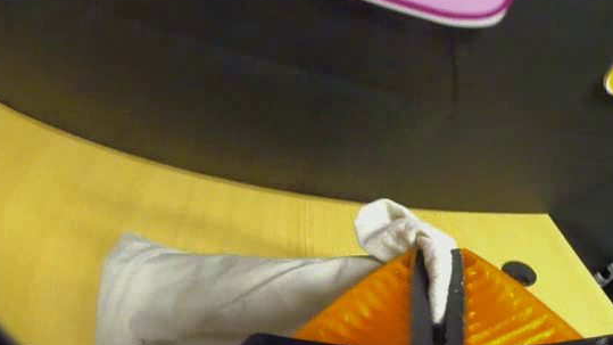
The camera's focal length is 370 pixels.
[request] What distance separates pixel (149, 183) from the camera, in centimetres?
[reply] Roughly 45.8 cm.
[request] Are the camera and pixel (432, 43) separated by more than 60 cm? Write 1 for yes and 0 for no.
[reply] 0
[request] What's the z-distance of pixel (541, 211) from the camera, in centimetres?
[reply] Roughly 49.0 cm.
